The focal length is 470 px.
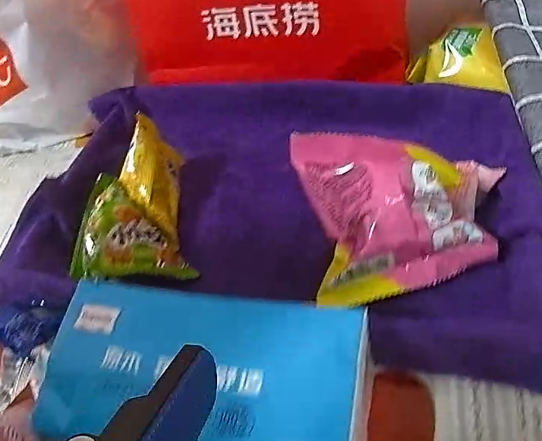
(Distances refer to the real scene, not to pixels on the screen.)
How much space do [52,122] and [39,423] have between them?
0.307 m

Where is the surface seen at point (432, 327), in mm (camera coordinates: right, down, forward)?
(75, 51, 207)

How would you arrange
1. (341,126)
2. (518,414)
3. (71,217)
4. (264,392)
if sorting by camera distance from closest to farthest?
(264,392)
(518,414)
(71,217)
(341,126)

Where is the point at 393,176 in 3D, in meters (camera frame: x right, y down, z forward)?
(0.063, -0.023, 0.236)

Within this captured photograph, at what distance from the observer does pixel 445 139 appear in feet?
1.073

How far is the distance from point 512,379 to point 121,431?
0.199 metres

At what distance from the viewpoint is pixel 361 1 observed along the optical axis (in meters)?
0.307

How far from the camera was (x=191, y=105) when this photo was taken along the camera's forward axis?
15.47 inches

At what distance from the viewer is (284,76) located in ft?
1.213

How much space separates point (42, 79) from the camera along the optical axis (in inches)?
14.55

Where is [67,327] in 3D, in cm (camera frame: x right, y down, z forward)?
(-10.6, 5.2, 22.0)

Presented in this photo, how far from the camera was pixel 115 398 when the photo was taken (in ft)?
0.617

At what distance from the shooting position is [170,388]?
0.315 ft

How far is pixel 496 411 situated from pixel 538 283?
0.071 meters

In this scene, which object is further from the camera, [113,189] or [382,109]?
[382,109]

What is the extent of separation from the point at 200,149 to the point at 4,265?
181 mm

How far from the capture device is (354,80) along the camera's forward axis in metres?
0.359

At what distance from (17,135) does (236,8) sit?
0.269 metres

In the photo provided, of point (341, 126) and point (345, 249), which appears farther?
point (341, 126)

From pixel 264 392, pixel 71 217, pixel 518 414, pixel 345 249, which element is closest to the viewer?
pixel 264 392

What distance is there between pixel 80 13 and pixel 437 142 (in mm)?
322

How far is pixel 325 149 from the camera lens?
27.2cm

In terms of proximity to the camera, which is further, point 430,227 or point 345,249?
point 345,249
